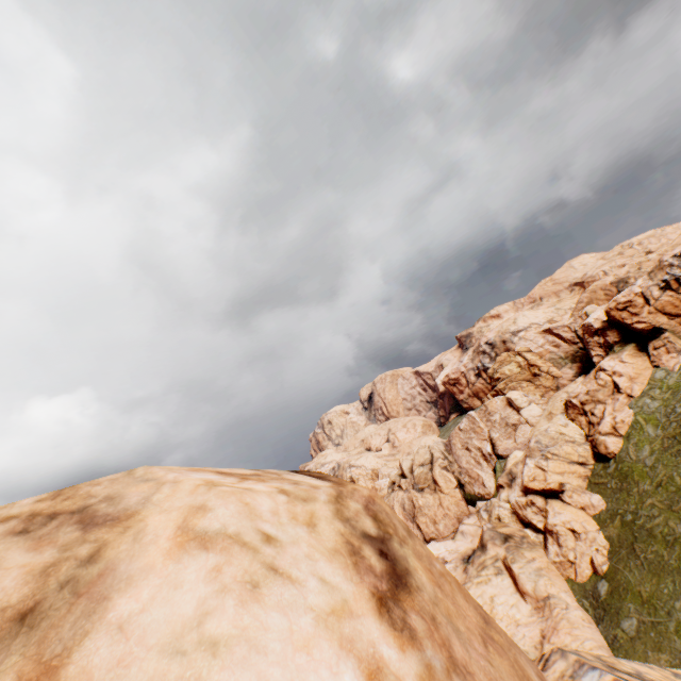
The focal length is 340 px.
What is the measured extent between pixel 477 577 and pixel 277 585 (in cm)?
3141

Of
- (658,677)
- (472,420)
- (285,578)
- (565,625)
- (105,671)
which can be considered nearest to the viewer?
(105,671)

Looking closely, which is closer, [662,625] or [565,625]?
[662,625]

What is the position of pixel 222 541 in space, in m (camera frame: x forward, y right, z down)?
(1.62, -0.56, 0.95)

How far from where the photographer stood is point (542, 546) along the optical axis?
88.6 feet

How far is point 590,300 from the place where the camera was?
3719 cm

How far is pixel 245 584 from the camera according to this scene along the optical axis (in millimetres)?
1442

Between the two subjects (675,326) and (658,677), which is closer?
(658,677)

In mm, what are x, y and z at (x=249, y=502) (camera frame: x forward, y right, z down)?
(1938, -518, 924)

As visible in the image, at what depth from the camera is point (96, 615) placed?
1.29 meters

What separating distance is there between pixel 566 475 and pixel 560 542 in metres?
5.30

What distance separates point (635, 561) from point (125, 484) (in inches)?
1139

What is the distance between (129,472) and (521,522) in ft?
116

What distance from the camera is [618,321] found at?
30.8 m

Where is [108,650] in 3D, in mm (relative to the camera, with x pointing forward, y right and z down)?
(1187, -810, 1081)

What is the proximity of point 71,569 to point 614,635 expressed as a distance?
92.7 ft

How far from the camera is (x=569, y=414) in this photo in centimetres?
3206

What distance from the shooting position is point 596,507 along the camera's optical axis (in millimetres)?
24984

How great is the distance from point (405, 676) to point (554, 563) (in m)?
31.4

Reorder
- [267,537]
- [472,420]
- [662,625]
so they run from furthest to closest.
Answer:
[472,420]
[662,625]
[267,537]

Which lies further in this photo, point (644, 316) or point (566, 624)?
point (644, 316)

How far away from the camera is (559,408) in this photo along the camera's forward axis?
33594 millimetres

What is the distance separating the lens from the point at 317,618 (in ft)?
4.69
